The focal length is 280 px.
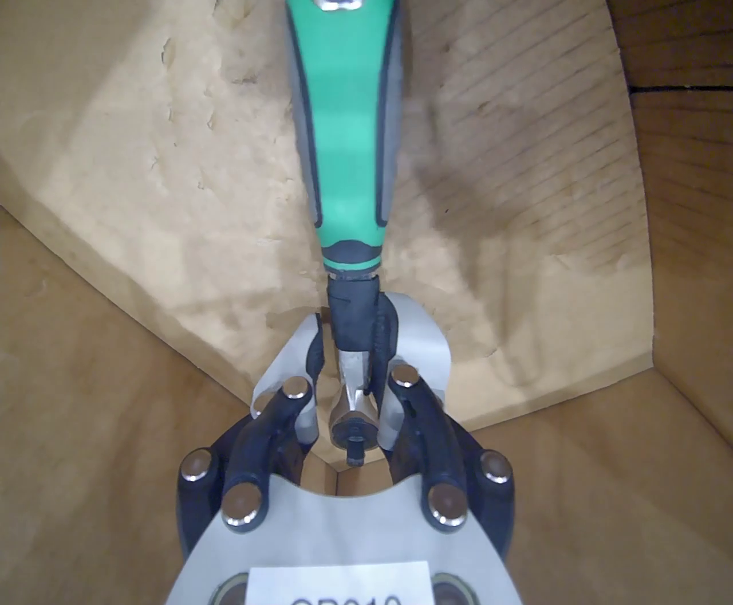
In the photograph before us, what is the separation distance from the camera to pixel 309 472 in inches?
7.35

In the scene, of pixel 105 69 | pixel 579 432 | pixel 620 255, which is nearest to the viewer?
pixel 105 69

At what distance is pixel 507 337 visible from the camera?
0.438 feet

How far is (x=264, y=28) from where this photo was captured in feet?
0.241

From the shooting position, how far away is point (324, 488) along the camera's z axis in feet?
0.627

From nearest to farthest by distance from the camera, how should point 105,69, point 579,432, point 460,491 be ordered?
point 460,491 < point 105,69 < point 579,432

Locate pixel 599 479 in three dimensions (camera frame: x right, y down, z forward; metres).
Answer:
(0.120, 0.092, 0.126)

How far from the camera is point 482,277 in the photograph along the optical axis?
116 millimetres

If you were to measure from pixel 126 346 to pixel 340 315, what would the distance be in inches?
4.19

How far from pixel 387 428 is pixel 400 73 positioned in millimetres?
97

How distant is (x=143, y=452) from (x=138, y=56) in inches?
5.76

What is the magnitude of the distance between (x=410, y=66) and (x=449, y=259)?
0.066 metres

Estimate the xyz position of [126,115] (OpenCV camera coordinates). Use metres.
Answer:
(-0.076, -0.059, 0.086)

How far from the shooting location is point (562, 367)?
0.470 ft

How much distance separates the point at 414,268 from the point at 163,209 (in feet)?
0.330

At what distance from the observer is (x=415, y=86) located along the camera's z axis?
0.081 m

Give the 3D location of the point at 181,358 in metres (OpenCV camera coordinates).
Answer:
(-0.095, 0.035, 0.147)

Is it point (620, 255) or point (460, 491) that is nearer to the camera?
point (460, 491)

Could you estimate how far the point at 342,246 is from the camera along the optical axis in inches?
3.52

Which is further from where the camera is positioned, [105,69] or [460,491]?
[105,69]

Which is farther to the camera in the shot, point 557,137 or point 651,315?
point 651,315

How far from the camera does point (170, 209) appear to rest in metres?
0.104

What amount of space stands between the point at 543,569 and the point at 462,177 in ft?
0.574
